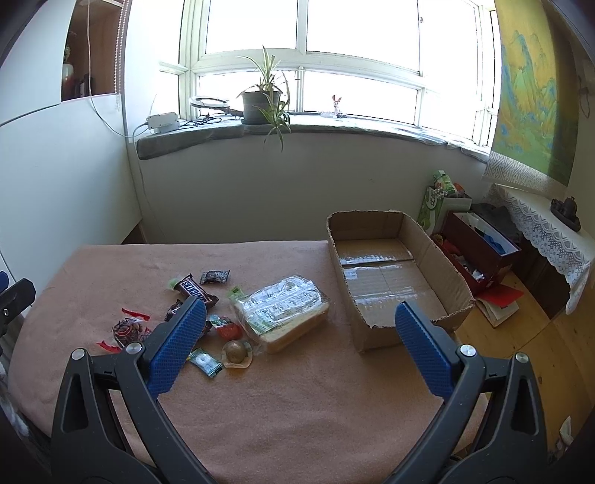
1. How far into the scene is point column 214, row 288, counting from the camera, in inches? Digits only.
13.5
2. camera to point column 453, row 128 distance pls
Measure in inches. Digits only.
55.6
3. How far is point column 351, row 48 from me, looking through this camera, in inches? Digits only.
44.5
